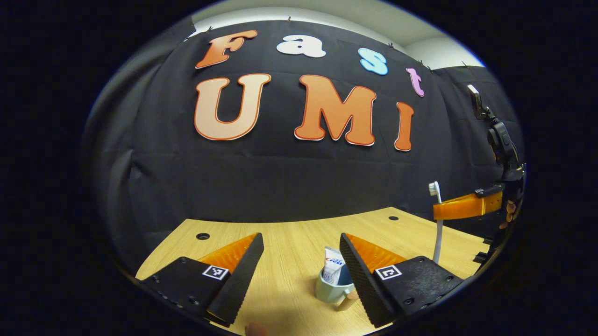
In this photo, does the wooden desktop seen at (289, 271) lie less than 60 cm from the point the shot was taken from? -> Yes.
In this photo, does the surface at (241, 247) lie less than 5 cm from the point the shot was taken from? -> No.
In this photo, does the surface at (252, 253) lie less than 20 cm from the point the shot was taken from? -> Yes.
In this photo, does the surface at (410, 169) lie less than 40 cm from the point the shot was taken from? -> No.
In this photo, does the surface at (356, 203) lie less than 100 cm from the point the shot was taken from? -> Yes.
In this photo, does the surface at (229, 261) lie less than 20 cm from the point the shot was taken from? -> Yes.
